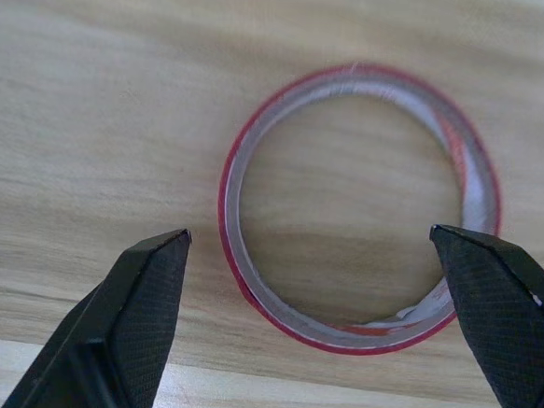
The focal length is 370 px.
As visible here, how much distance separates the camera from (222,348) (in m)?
0.111

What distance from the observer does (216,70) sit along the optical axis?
0.113 m

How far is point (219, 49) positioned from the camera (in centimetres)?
11.3

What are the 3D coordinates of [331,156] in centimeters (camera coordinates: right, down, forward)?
(1.9, -1.5, 11.7)

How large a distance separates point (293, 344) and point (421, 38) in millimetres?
106

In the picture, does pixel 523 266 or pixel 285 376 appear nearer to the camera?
pixel 523 266

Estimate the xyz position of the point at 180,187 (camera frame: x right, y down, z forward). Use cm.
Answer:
(-2.8, -0.5, 11.2)

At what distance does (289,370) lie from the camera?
0.373ft

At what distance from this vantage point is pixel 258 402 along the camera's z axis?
113 millimetres

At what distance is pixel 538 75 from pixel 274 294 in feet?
0.372

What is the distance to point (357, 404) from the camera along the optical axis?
0.380 ft

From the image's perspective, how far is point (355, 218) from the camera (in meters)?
0.117

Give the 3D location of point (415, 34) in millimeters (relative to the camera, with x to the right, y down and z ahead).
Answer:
(46, -55, 118)

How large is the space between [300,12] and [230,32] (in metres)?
0.023

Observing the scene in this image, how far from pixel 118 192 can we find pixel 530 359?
10.8 centimetres

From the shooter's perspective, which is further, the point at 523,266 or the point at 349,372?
the point at 349,372

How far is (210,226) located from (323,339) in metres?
0.050

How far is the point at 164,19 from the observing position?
11.2 centimetres

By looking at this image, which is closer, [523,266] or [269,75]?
[523,266]

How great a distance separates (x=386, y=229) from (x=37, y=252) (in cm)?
10.8

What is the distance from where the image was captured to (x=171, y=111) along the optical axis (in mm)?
112
